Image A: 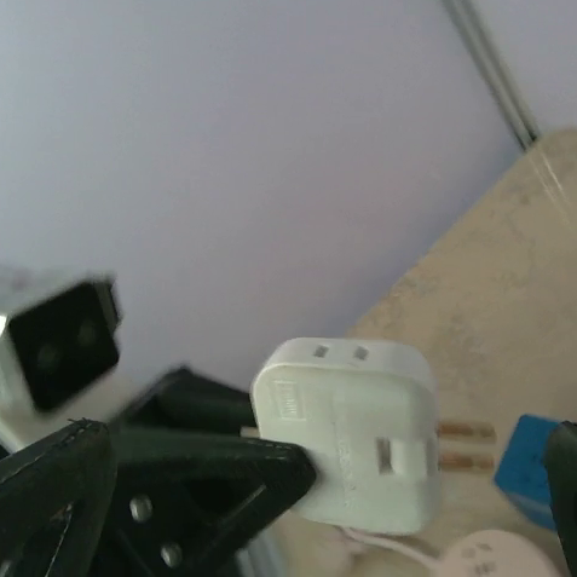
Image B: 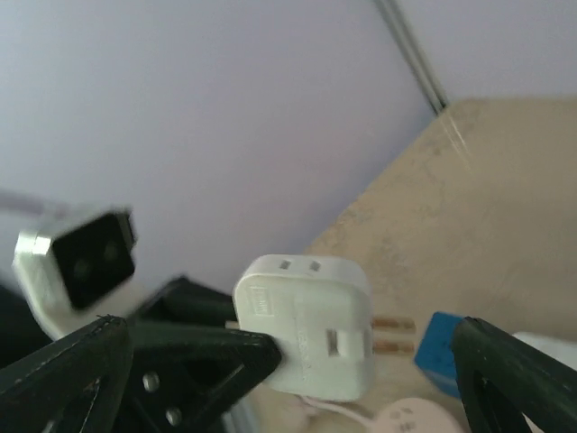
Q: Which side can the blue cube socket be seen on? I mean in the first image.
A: Right.
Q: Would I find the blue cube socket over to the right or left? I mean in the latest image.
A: Right.
